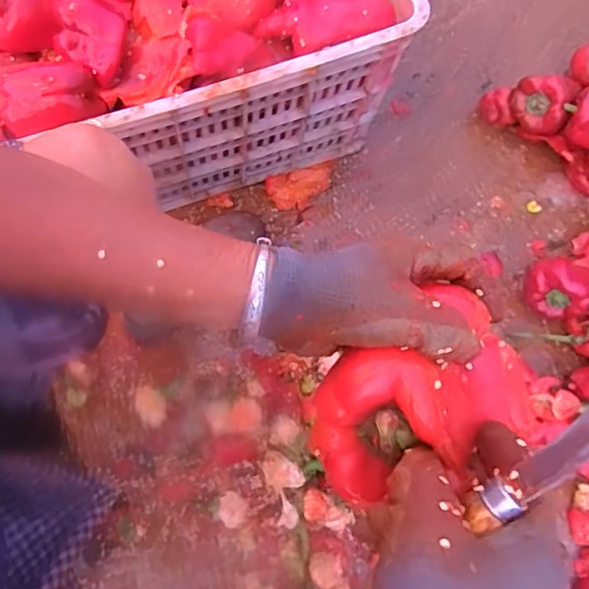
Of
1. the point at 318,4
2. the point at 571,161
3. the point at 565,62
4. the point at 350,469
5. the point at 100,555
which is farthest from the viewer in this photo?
the point at 565,62

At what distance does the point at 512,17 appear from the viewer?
0.953m

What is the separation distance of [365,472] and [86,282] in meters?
0.194

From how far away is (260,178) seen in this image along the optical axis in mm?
827

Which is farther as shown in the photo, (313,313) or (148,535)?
(148,535)

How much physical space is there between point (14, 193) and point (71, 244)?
0.040 metres

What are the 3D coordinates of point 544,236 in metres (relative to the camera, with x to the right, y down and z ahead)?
(0.360, -0.091, 0.864)

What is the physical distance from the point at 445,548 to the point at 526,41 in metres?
0.931

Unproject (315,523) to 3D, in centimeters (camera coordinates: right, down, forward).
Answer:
(1.9, 29.8, 76.0)

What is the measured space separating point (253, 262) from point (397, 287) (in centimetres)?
7.9

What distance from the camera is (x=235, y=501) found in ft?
2.377

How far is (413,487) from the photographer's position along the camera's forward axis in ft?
0.911

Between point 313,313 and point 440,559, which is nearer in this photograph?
point 440,559

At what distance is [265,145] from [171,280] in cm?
49.0

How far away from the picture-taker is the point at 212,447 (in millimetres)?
731

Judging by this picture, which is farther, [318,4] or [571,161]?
[571,161]

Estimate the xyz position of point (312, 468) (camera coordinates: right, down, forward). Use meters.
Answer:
(0.015, 0.219, 0.731)

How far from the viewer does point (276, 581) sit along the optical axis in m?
0.735

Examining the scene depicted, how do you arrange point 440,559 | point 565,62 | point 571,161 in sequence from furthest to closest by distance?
point 565,62, point 571,161, point 440,559

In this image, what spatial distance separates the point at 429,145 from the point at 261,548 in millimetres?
645

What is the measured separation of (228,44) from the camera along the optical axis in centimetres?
55.0

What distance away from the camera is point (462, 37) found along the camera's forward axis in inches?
36.98

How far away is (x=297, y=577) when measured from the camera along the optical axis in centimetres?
73.5
